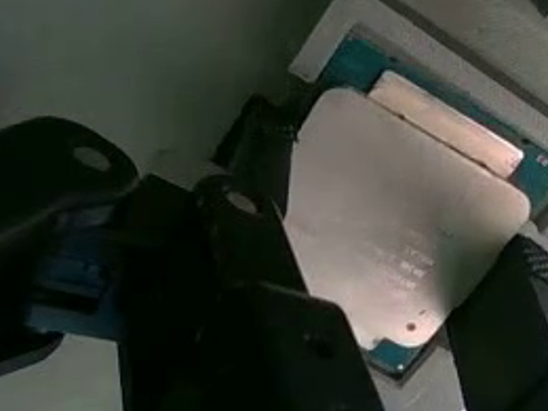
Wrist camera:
3D dist the cpu seen at [399, 228] to the spot at [224, 131]: 3.7 centimeters
estimated 3D distance, the spot at [466, 146] to the spot at [477, 361]: 3.8 centimeters
3D distance between the spot at [66, 190] and the spot at [367, 272]: 6.7 centimeters
lens-to-spot at [224, 131] distance: 15.7 centimeters
depth of the cpu seen at [399, 228]: 14.8 centimeters
measured depth of the spot at [66, 190]: 10.2 centimeters
measured depth of the spot at [367, 272]: 15.2 centimeters
the spot at [477, 361] depth from viewpoint: 14.4 centimeters
